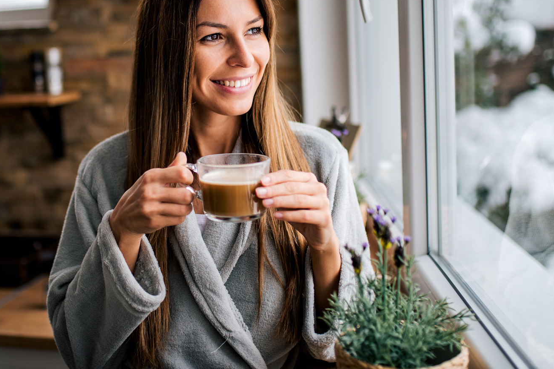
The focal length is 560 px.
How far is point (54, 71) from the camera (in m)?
2.531
